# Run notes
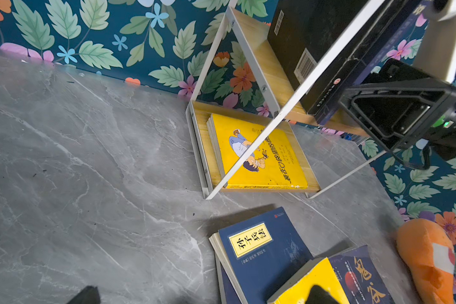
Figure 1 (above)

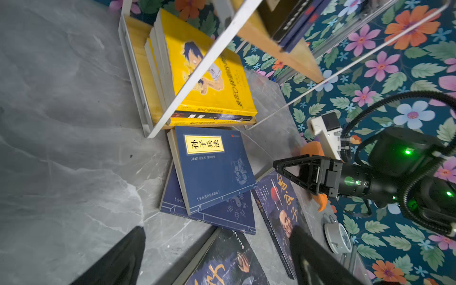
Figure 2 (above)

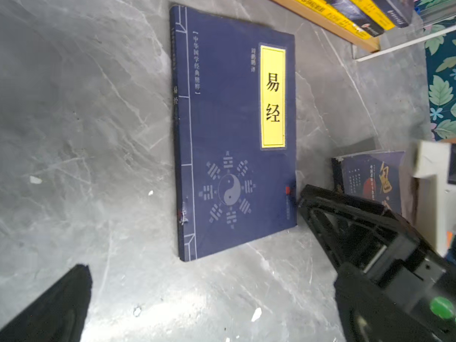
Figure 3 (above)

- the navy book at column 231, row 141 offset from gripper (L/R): 0.7 inches to the right
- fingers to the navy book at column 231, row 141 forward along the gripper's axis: 5.3 inches
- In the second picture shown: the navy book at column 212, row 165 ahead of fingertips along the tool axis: 7.2 inches
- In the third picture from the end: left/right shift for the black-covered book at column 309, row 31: 4.7 inches to the right
